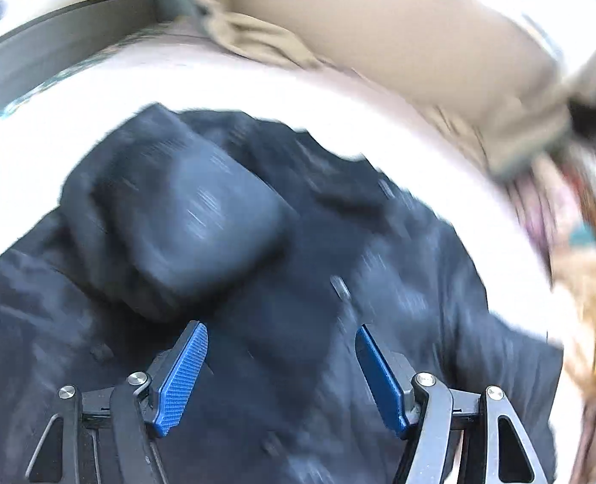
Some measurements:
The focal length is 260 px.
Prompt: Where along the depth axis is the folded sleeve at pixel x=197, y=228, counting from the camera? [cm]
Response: 15.8 centimeters

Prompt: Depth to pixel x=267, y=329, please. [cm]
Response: 20.3 centimeters

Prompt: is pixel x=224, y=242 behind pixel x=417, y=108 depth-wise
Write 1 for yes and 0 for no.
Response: 0

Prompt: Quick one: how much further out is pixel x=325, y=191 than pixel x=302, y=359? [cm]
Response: 12.8 centimeters

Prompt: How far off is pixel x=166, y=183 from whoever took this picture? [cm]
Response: 15.5 centimeters

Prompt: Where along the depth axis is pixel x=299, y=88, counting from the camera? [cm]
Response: 53.7 centimeters

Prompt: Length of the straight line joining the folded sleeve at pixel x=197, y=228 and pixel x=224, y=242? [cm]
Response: 2.1 centimeters

